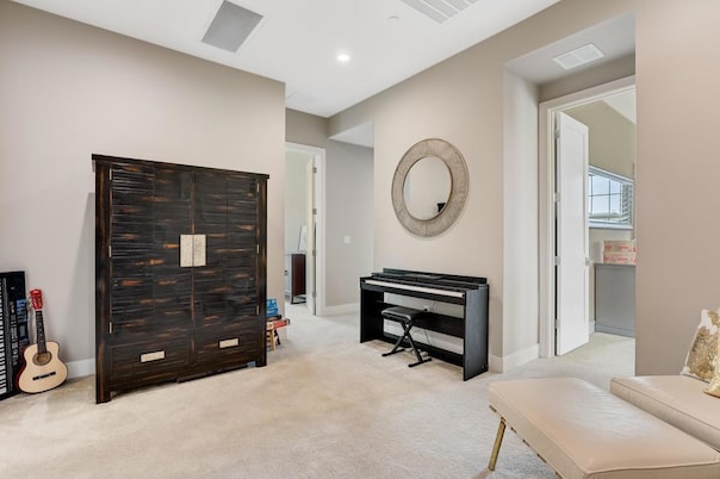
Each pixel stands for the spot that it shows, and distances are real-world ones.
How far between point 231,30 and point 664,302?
3.86m

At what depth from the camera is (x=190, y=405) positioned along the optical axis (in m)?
2.58

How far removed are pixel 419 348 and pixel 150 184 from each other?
2936 mm

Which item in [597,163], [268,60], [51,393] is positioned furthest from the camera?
[597,163]

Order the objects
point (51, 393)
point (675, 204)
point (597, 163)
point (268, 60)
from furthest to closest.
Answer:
point (597, 163), point (268, 60), point (51, 393), point (675, 204)

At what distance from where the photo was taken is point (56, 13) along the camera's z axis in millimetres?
2947

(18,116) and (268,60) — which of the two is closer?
(18,116)

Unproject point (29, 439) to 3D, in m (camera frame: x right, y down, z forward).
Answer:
(-1.92, 1.16, 2.13)

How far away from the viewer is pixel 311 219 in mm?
5706

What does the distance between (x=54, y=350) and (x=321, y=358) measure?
2.18 m

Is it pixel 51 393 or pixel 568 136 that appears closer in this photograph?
pixel 51 393

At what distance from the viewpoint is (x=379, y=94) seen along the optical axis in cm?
455

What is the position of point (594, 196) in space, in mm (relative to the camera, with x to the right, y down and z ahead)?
(3283, -611, 5217)

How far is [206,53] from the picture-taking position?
11.8ft

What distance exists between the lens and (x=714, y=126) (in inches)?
85.1

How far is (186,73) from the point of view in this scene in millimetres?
3620

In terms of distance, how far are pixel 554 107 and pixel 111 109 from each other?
4122 mm

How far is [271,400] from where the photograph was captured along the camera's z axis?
8.73 ft

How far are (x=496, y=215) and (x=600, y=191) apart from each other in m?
2.88

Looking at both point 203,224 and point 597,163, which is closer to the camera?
point 203,224

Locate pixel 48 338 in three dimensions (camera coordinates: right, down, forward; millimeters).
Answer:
(-2536, 809, 2979)

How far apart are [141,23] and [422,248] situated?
3304 mm

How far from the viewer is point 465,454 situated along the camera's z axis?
2.02 meters
